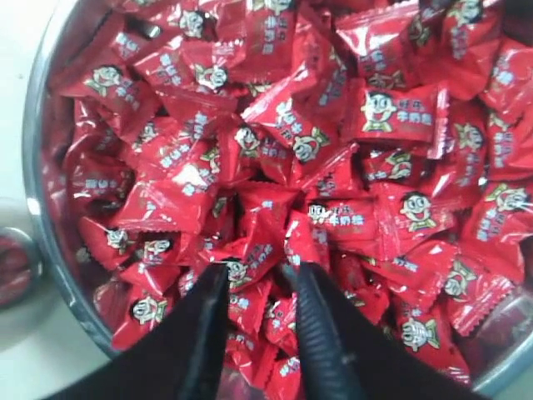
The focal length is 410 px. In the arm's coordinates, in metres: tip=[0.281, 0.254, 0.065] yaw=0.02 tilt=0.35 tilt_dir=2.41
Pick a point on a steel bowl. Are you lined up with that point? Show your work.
Steel bowl: at (75, 21)
Going straight down, the gripper lands at: (292, 247)
Gap right in the picture ≈ -0.100 m
Gap up in the picture ≈ 0.092 m
Picture right, in the arm's axes = (cos(yaw), sin(yaw)) = (cos(0.02), sin(0.02)) = (1.000, 0.020)
Picture up, in the arm's axes = (-sin(yaw), cos(yaw)) = (-0.020, 1.000)
Move = gap right × picture right + gap up × picture up = -0.100 × (1.000, 0.020) + 0.092 × (-0.020, 1.000) = (-0.102, 0.090) m
New position = tip + move = (0.281, 0.254) + (-0.102, 0.090) = (0.179, 0.344) m
Distance to move = √((-0.102)² + 0.090²) = 0.136 m
Lined up (within 0.02 m)? 0.136 ≥ 0.02, so no
